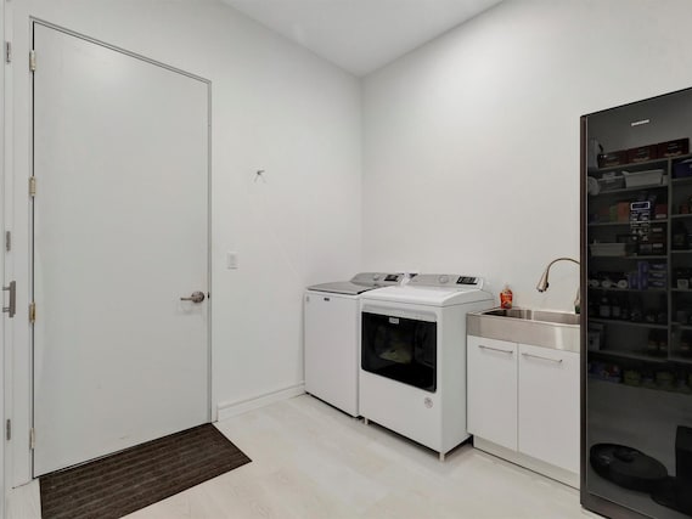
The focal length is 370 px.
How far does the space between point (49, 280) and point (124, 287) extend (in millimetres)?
353

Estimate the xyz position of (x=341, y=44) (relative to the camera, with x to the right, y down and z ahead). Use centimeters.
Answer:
(-4, -179, 305)

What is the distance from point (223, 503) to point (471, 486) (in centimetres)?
124

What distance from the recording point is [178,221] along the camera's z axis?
8.02 feet

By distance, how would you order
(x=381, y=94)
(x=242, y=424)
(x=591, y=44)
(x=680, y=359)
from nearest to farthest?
(x=680, y=359) < (x=591, y=44) < (x=242, y=424) < (x=381, y=94)

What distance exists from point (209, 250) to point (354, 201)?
4.89 feet

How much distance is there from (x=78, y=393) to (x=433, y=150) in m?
2.85

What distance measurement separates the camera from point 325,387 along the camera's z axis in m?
2.88

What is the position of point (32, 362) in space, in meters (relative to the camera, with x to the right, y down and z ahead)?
(-1.62, 0.54, 1.95)

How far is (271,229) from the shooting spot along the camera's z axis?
2917 mm

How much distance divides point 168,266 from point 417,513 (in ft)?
6.55

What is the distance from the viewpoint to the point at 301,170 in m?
3.12

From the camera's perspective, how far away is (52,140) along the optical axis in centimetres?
199

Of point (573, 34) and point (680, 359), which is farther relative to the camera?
point (573, 34)

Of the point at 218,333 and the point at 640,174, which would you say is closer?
the point at 640,174

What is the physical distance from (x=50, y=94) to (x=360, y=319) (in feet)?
7.24

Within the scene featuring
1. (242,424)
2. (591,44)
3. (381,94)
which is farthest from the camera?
(381,94)

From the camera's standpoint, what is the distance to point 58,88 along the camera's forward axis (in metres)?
2.01

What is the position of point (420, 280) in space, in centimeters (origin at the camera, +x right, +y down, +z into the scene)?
(58, 16, 285)

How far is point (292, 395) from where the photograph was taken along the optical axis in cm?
303

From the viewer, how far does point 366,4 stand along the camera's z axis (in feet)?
8.42

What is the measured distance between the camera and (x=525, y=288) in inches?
93.4
